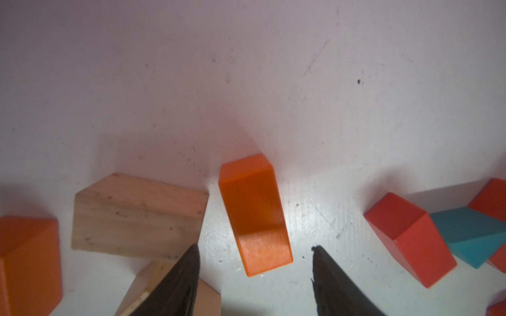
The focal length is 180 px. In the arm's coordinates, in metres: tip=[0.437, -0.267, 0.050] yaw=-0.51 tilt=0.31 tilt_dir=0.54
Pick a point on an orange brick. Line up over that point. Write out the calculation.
Orange brick: pixel (255, 216)
Where the gripper would land: (252, 246)
Error right in the picture ≈ 0.001 m
Error up in the picture ≈ 0.018 m
Picture right, in the arm's axes = (cos(yaw), sin(yaw)) = (cos(-0.51), sin(-0.51)) = (0.873, -0.488)
Picture up, in the arm's axes = (-sin(yaw), cos(yaw)) = (0.488, 0.873)
Move = error right · picture right + error up · picture up = 0.001 · (0.873, -0.488) + 0.018 · (0.488, 0.873) = (0.010, 0.015) m
Goal = tip + move = (0.437, -0.267) + (0.010, 0.015) = (0.447, -0.252) m
Length of the move = √(0.010² + 0.015²) = 0.018 m
Already lined up (within 0.02 m)? 0.018 < 0.02, so yes
